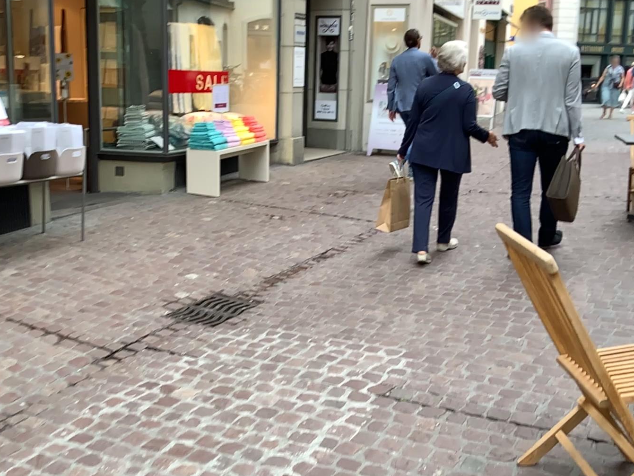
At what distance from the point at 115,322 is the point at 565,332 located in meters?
2.75

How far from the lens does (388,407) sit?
324 centimetres

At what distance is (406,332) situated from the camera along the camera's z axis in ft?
13.4

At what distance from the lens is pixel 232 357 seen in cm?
386

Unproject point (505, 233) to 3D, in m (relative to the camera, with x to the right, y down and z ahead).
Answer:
(0.59, -0.01, 2.40)

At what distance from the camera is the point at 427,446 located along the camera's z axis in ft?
9.57

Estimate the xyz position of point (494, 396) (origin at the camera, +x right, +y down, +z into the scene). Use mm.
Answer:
(759, 678, 3302)

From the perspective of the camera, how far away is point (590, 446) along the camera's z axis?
283 centimetres

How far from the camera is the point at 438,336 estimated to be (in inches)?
158

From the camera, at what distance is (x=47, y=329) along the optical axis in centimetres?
430

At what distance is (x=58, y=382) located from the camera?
364 cm

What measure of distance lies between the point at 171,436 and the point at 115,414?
14.3 inches

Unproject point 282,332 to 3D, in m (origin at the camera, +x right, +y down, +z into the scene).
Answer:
(-0.19, 0.52, 4.17)

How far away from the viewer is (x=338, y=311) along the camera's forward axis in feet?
14.7
